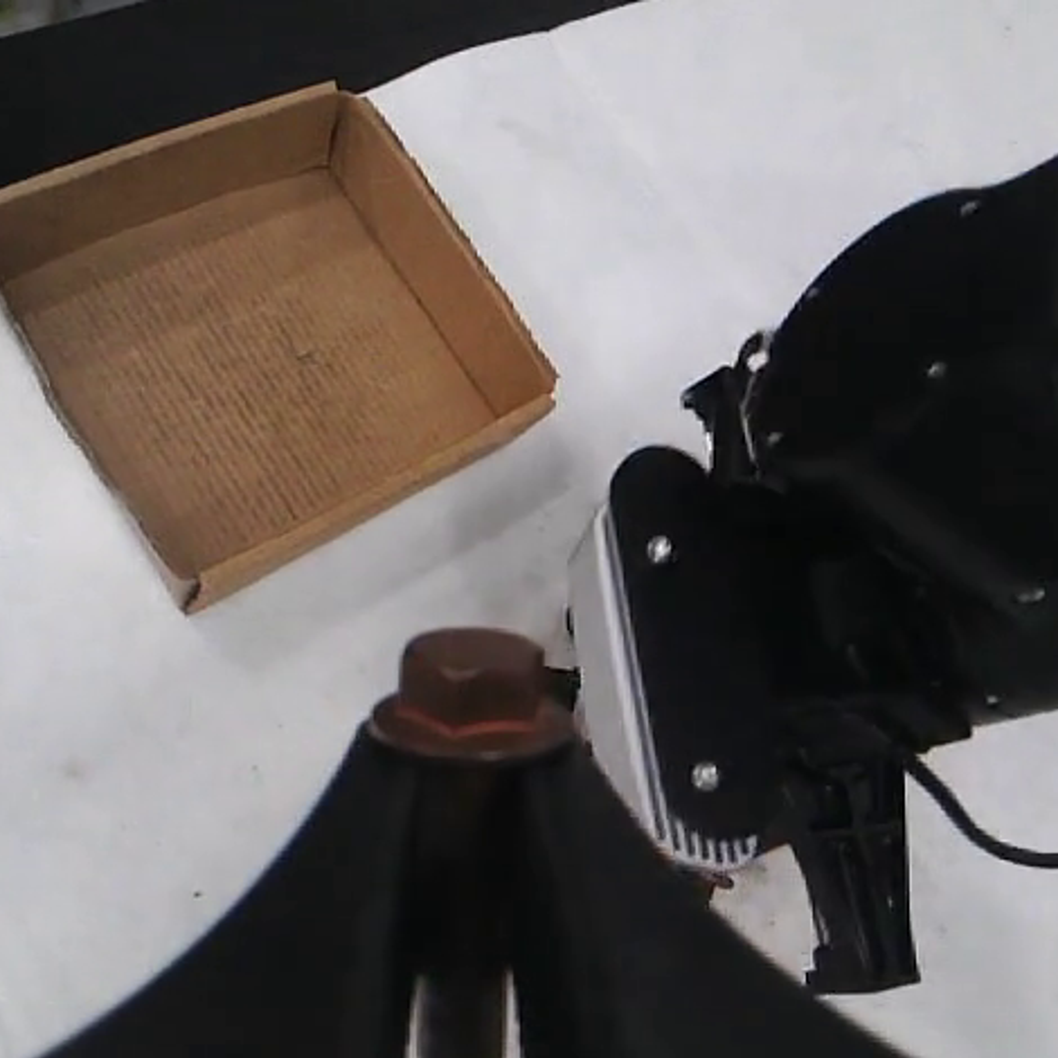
Pushing the cardboard box at (264, 338) to the rusty bolt moves it, in depth from the camera, closer
In this photo, the way the cardboard box at (264, 338) must go, left or right, to reach the rusty bolt is right.
Along the image's vertical axis, the cardboard box at (264, 338) is displaced from the rusty bolt in this direction: up.
